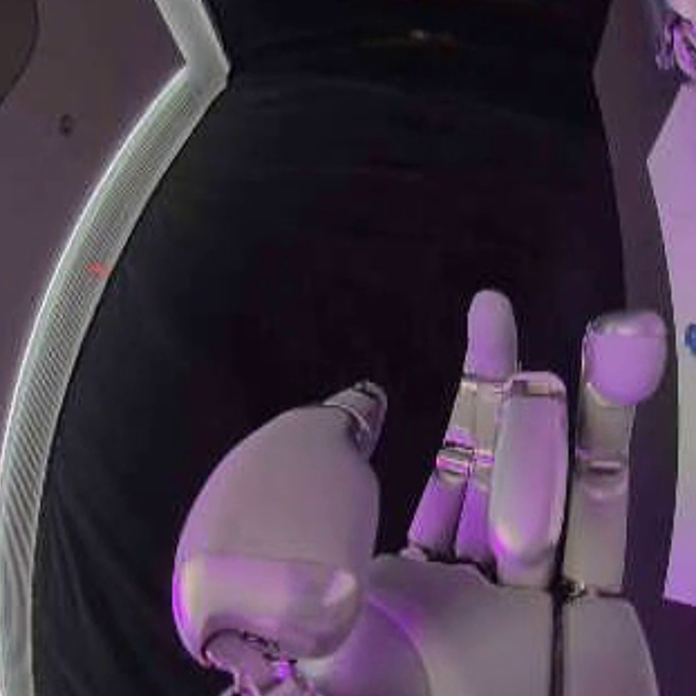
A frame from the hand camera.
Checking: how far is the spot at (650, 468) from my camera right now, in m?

approximately 0.17 meters

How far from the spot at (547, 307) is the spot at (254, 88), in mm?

approximately 1379 millimeters

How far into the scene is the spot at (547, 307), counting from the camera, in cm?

approximately 56 centimeters

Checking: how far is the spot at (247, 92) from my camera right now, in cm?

approximately 118 centimeters

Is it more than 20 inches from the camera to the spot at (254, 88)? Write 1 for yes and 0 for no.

1

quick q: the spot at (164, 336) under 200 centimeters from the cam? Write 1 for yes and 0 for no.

1

